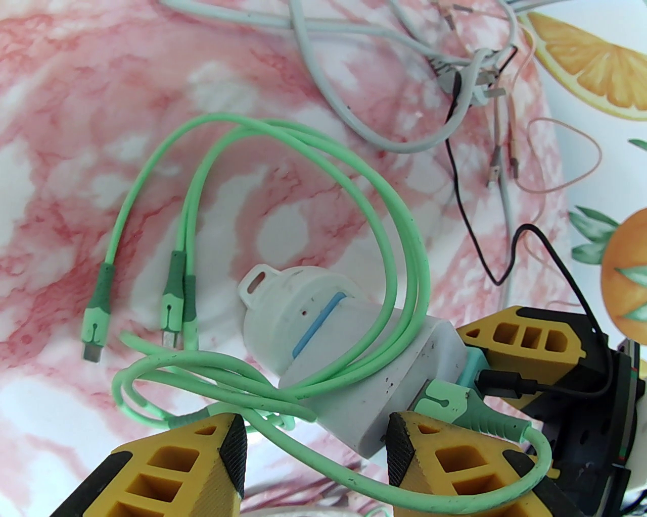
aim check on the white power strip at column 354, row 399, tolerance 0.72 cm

no

